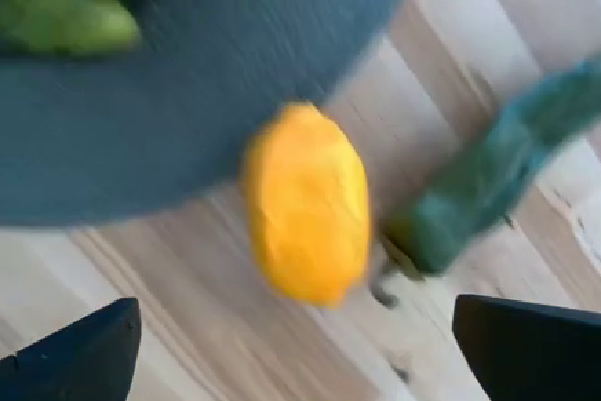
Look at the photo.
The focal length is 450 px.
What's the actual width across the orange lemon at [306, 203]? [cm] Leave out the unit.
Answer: 4
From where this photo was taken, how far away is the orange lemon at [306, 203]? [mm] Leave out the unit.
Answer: 155
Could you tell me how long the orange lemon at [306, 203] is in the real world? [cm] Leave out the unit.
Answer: 8
